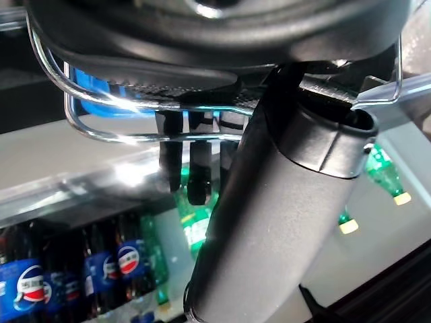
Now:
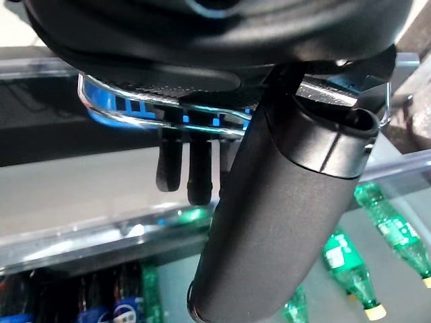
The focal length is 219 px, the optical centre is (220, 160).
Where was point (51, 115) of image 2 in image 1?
[18, 74]
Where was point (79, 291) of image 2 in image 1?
[83, 241]
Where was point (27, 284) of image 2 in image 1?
[28, 235]
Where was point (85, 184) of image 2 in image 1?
[70, 145]
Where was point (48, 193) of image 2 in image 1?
[34, 158]
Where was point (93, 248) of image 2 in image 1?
[87, 197]
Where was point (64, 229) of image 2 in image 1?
[54, 181]
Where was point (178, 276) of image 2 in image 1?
[175, 222]
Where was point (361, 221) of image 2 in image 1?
hidden
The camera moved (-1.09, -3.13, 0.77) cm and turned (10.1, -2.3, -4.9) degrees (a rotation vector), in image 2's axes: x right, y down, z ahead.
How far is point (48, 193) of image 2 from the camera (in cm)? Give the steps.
Same point in image 1: (34, 158)
Lens distortion: small
With the camera's turn undone = (34, 158) rotated by (-10.1, 2.3, 4.9) degrees = (47, 181)
Shift in y = 181 - 193 = -12 px
Pixels from centre = 181 - 160 = 21 px
Depth = (focal length * move down - pixels from centre * move ahead) / shift = (219 * (-3.13) - 21 * 0.77) / (-12) = (-685.47 - 16.17) / (-12) = -701.64 / (-12) = 58.5 cm
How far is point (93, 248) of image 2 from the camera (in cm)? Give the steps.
Same point in image 1: (87, 197)
Lens distortion: small
With the camera's turn undone = (87, 197) rotated by (-10.1, 2.3, 4.9) degrees = (89, 225)
Shift in y = 225 - 248 = -23 px
Pixels from centre = 225 - 160 = 65 px
Depth = (focal length * move down - pixels from centre * move ahead) / shift = (219 * (-3.13) - 65 * 0.77) / (-23) = (-685.47 - 50.05) / (-23) = -735.52 / (-23) = 32.0 cm
